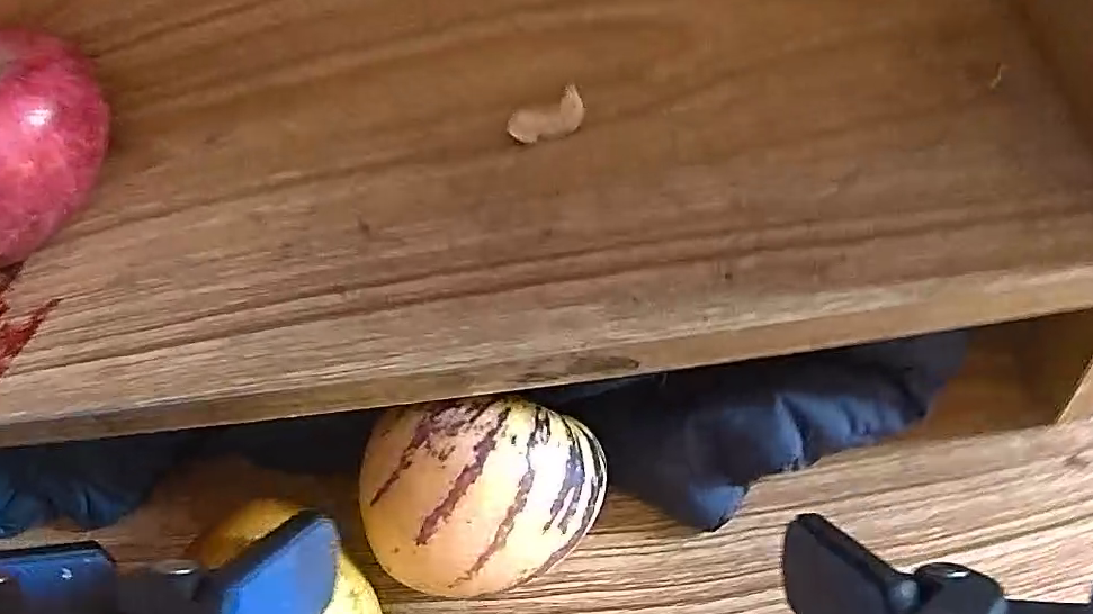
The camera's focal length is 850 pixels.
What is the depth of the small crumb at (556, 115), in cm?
18.9
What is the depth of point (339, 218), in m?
0.177
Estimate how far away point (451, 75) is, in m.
0.193
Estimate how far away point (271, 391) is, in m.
0.158
